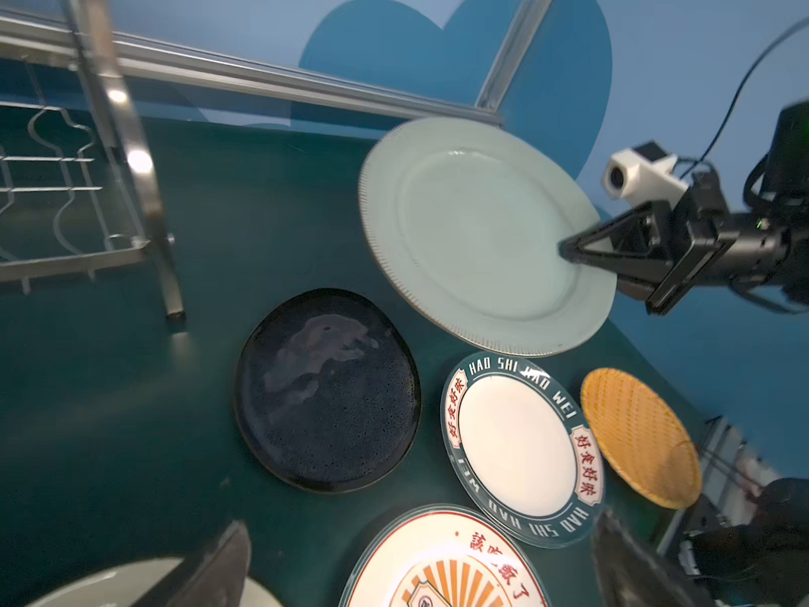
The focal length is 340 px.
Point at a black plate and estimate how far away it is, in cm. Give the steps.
Location: (328, 388)
Endpoints: (273, 310), (379, 478)
Apparent size = sqrt((379 - 273)^2 + (478 - 310)^2) = 199 px
Physical size ≈ 17.5 cm
Distance = focal length * physical size / apparent size = 340 * 17.5 / 199 = 29.9 cm
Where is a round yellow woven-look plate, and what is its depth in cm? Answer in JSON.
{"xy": [641, 435], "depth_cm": 47.7}
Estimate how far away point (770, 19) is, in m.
0.456
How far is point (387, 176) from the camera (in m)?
0.254
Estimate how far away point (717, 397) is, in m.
0.587
